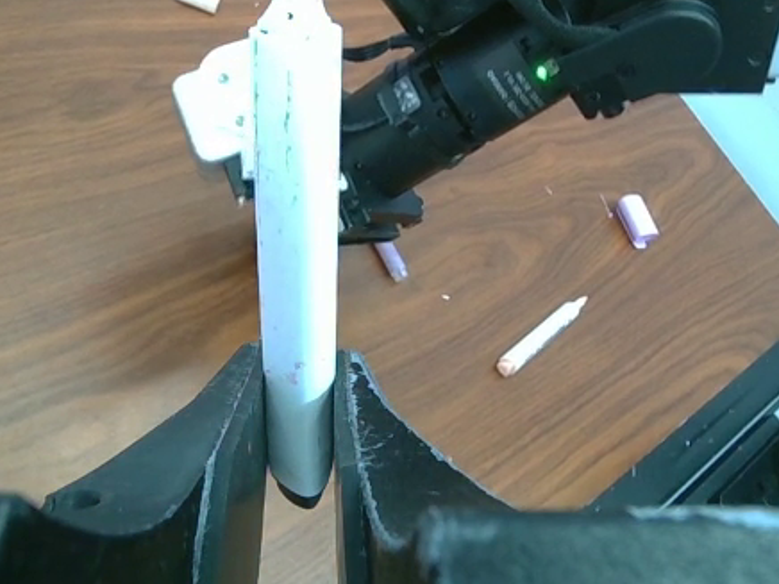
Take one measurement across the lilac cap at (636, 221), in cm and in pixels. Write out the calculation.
Real span ~ 4.4 cm
Edges: (624, 197), (648, 243)
Span in the image = sqrt((648 - 624)**2 + (243 - 197)**2) = 52 px
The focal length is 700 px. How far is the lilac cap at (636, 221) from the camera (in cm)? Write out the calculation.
Depth = focal length * real span / span in the image = 700 * 4.4 / 52 = 59.2 cm
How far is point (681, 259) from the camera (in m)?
0.612
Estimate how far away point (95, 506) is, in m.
0.068
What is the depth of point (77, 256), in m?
0.386
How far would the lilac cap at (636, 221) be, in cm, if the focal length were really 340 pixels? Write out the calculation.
Depth = focal length * real span / span in the image = 340 * 4.4 / 52 = 28.8 cm
